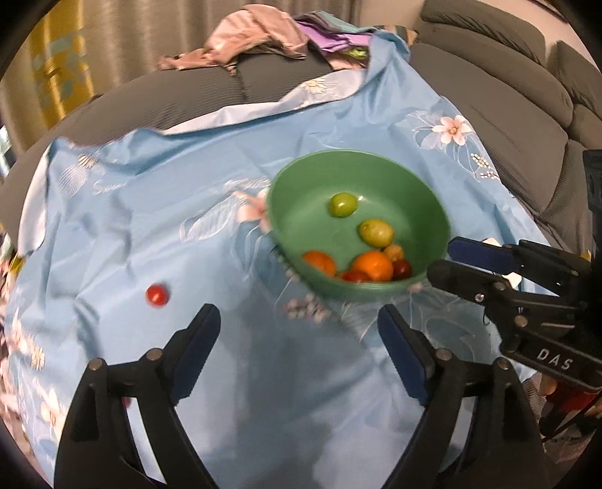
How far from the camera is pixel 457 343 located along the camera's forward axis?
0.205m

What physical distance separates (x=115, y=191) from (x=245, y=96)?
1.258 feet

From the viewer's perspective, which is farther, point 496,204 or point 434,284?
point 496,204

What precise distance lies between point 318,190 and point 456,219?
0.258m

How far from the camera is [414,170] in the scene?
41.8 centimetres

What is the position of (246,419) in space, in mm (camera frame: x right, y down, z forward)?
(-53, 164, 167)

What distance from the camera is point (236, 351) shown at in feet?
0.692

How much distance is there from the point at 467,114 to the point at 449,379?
74.4 cm

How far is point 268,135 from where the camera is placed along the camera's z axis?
46.4 centimetres

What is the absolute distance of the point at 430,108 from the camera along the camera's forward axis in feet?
1.700

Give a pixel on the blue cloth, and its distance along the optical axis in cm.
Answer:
(188, 188), 35.9 cm

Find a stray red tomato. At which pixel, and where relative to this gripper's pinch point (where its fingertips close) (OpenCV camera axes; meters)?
(157, 295), offset (-0.167, 0.023, 0.095)

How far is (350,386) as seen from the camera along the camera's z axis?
0.550 feet

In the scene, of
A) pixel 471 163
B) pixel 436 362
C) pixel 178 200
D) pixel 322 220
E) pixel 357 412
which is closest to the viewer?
pixel 436 362

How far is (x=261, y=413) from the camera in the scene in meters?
0.172

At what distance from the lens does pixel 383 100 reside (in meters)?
0.540

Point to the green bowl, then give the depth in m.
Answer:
[433,211], 0.251 m

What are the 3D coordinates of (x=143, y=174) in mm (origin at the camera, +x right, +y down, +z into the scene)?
(-347, -156, 400)

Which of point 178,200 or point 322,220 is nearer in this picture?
point 322,220

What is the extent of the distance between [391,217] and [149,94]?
0.564 m
